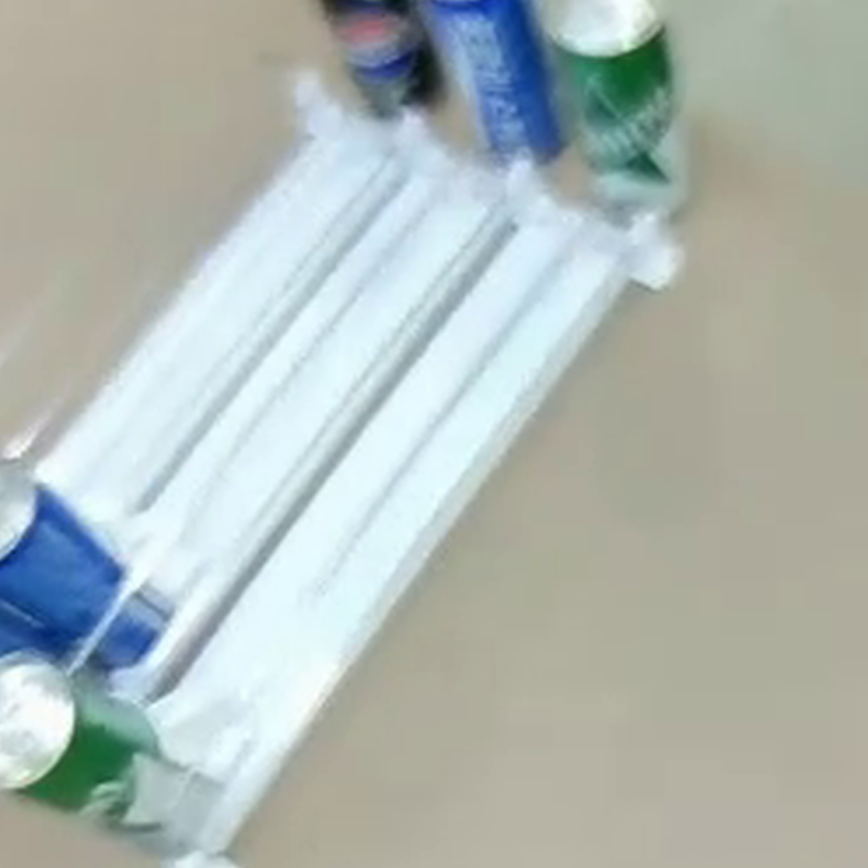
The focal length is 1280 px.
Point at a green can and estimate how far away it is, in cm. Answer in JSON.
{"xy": [610, 40], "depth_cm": 52.6}
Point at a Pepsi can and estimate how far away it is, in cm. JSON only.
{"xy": [5, 530], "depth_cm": 47.0}
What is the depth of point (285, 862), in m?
0.54
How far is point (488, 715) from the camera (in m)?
0.55
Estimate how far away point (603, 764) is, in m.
0.53
